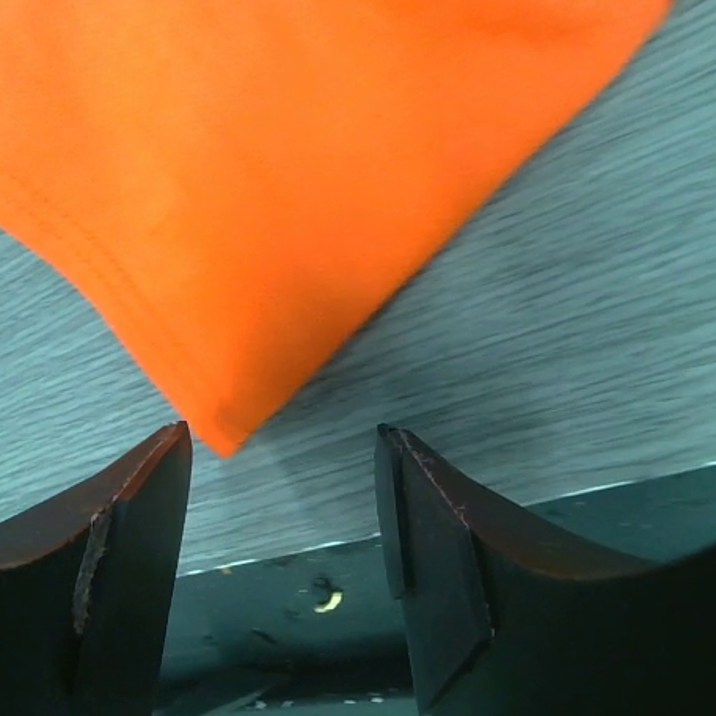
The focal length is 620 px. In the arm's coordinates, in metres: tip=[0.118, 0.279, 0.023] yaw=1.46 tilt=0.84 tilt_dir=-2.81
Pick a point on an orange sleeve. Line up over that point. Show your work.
Orange sleeve: at (236, 171)
Where the gripper would land: (307, 438)
Error right in the picture ≈ -0.015 m
Error up in the picture ≈ 0.067 m
Picture right, in the arm's axes = (cos(yaw), sin(yaw)) = (cos(1.46), sin(1.46)) = (0.111, 0.994)
Picture up, in the arm's axes = (-sin(yaw), cos(yaw)) = (-0.994, 0.111)
Move = error right × picture right + error up × picture up = -0.015 × (0.111, 0.994) + 0.067 × (-0.994, 0.111) = (-0.068, -0.007) m
Target = tip + move = (0.118, 0.279) + (-0.068, -0.007) = (0.050, 0.272) m
Length of the move = √((-0.068)² + (-0.007)²) = 0.068 m
Lined up already (within 0.02 m)? 0.068 ≥ 0.02, so no
